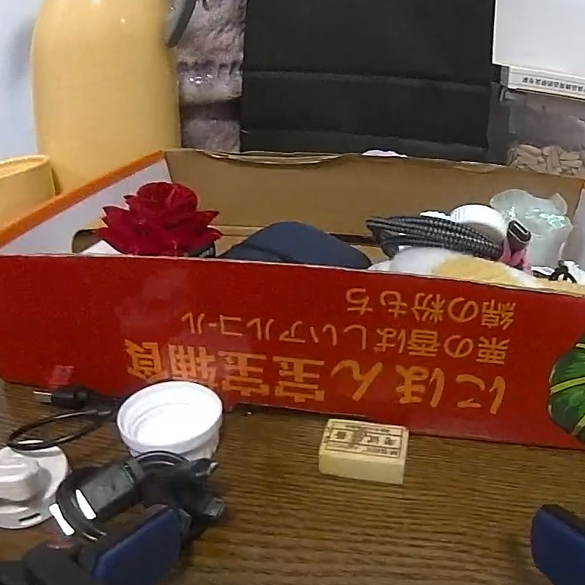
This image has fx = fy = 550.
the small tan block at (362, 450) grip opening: 2 centimetres.
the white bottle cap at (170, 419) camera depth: 20 centimetres.
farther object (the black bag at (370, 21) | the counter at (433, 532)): The black bag.
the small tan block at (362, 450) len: 3 centimetres.
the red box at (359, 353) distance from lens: 20 centimetres.
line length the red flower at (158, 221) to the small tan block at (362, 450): 14 centimetres.
